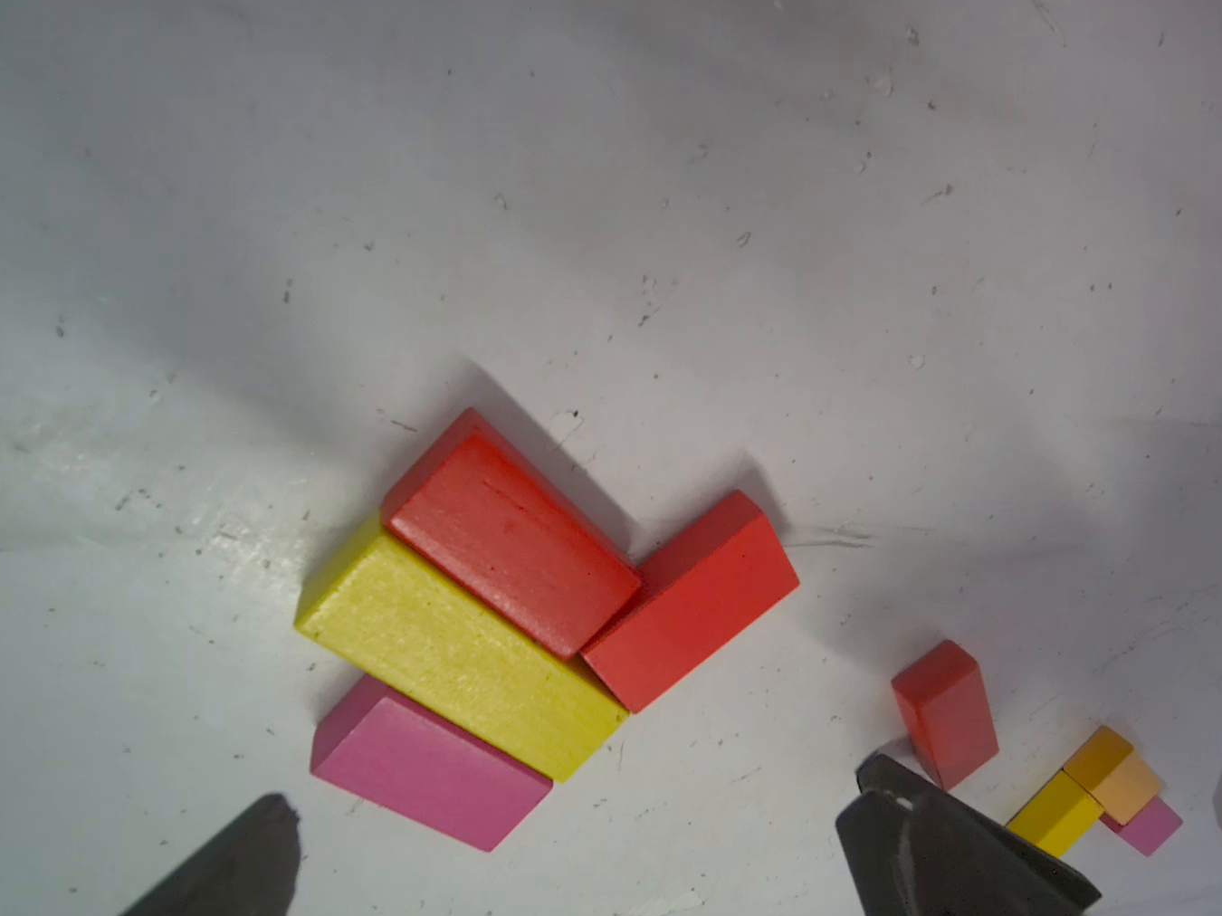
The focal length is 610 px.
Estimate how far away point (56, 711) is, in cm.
13.8
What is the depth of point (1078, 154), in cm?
16.7
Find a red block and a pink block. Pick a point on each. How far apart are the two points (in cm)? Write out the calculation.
Red block: at (473, 509), depth ≈ 13.6 cm
Pink block: at (389, 750), depth ≈ 15.3 cm
Gap across the image ≈ 6.3 cm
Depth gap = 15.3 − 13.6 = 1.7 cm
Straight-line distance = √(gap across the image² + depth gap²) = √(6.3² + 1.7²) = 6.5 cm
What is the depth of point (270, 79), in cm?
10.7
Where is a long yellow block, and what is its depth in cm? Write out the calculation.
Position in the image: (396, 618)
Opposite edges: (425, 705), (495, 613)
Span in pixels = √((495 − 425)² + (705 − 613)²) = 116 px
True span ≈ 2.9 cm
Distance = focal length × true span / span in pixels = 610 × 2.9 / 116 = 15.2 cm
